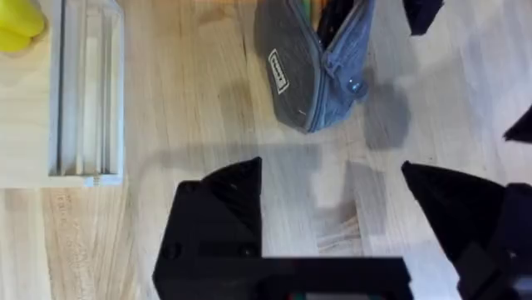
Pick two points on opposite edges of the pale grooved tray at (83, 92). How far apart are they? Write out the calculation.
Actual span ≈ 6.6 cm
Edge pixels: (50, 87), (123, 88)
Span in the image = sqrt((123 - 50)^2 + (88 - 87)^2) = 73 px
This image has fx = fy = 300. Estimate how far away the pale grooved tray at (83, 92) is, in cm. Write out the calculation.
Depth = focal length * actual span / span in the image = 300 * 6.6 / 73 = 27.1 cm
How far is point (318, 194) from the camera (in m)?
0.316
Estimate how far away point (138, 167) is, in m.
0.318
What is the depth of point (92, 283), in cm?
31.1
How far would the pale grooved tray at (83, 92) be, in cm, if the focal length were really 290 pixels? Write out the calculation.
Depth = focal length * actual span / span in the image = 290 * 6.6 / 73 = 26.2 cm
